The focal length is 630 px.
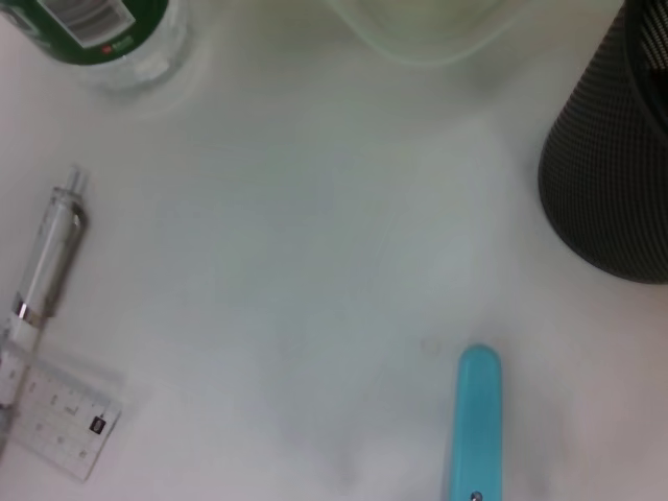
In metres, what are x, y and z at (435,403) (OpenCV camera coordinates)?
(0.034, 0.054, 0.224)

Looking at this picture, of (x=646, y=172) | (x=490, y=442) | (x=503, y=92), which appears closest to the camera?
(x=646, y=172)

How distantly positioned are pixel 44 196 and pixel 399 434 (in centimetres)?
16.8

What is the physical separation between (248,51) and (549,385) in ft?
0.57

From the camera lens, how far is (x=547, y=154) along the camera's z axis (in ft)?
0.73

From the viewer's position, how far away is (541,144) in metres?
0.24

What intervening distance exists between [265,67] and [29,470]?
0.584 feet

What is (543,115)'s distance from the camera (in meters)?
0.24

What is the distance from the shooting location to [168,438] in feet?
0.76

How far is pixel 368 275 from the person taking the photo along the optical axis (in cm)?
23.6

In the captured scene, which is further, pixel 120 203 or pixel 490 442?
pixel 120 203

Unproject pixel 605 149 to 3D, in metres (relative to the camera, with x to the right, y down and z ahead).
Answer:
(0.069, -0.027, 0.167)

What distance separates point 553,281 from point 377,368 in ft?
0.23

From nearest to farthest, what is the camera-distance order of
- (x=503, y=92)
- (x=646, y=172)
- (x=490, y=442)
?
(x=646, y=172) < (x=490, y=442) < (x=503, y=92)

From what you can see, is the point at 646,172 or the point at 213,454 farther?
the point at 213,454

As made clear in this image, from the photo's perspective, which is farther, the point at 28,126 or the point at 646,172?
the point at 28,126

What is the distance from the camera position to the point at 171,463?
0.753 feet

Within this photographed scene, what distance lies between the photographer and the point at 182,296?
0.24 m

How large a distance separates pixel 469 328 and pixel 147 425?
4.83 inches

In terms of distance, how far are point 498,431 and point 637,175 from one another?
0.10 metres

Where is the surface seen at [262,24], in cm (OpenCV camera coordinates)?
(-3.2, -9.4, 26.2)

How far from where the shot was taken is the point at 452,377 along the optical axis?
225mm

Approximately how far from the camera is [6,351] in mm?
236
